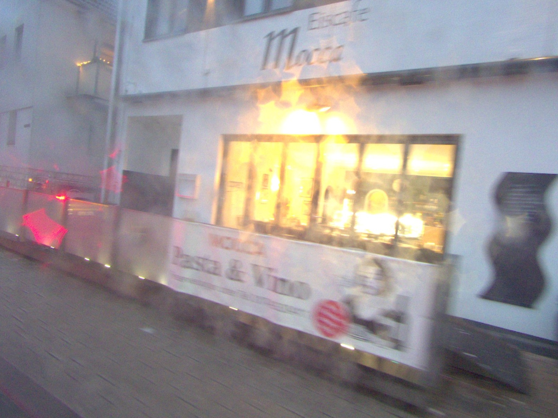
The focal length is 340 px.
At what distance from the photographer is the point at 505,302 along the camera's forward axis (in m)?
4.17

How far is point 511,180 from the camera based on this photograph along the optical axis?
420cm

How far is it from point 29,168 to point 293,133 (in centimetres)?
1017

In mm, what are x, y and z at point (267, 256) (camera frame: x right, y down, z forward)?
(-115, 453, 3380)

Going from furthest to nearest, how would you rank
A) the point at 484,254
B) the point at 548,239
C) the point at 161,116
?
the point at 161,116
the point at 484,254
the point at 548,239

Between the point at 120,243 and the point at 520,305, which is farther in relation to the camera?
the point at 120,243

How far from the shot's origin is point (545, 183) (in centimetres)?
401

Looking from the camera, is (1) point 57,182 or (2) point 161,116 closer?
(2) point 161,116

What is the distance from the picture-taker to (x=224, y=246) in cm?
370

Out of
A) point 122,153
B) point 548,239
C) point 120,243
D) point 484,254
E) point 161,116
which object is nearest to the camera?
point 548,239

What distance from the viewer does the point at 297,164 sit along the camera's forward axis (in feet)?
37.4

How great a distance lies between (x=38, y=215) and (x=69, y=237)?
3.82 ft

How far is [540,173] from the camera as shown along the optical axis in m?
4.06

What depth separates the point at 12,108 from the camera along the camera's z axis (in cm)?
1289

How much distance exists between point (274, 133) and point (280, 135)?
0.38 ft

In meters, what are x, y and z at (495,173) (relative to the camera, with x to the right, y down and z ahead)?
(2.78, -0.44, 4.32)

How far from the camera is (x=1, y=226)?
6759 mm

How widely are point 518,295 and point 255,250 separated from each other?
3.30 metres

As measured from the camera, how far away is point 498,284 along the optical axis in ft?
13.8

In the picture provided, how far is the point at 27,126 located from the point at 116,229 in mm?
9869

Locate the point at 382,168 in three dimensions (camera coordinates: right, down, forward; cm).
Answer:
(360, -135, 1188)

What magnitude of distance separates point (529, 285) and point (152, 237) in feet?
15.3

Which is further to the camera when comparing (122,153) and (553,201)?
(122,153)
